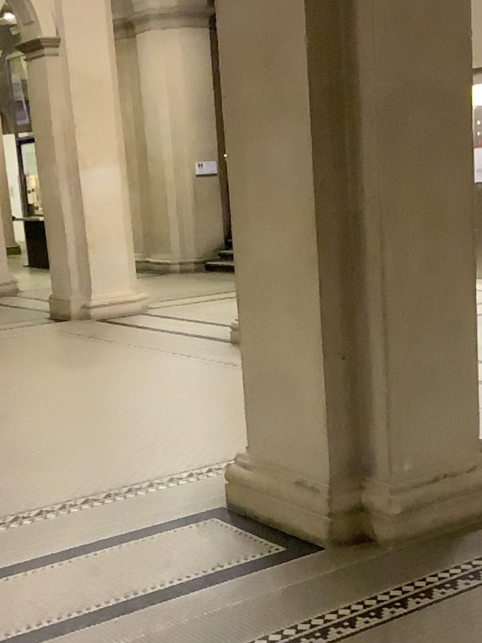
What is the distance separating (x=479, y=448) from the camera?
15.8ft

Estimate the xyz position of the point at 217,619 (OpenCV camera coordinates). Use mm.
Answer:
(-83, 1073, 3800)

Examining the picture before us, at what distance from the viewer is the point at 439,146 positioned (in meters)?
4.45

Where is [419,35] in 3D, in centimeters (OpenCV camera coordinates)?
(72, -115, 438)

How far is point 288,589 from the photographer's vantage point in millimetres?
4043

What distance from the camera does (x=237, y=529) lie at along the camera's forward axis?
190 inches

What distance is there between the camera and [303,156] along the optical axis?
14.7ft

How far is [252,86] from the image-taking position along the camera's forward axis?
4.52 metres

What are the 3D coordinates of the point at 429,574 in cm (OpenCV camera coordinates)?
(73, 97, 407)

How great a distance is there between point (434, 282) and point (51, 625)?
2067 millimetres

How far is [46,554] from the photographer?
183 inches

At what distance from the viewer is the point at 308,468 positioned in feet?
15.0

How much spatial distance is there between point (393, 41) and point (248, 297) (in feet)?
4.10

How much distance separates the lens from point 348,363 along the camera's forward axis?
4.52m
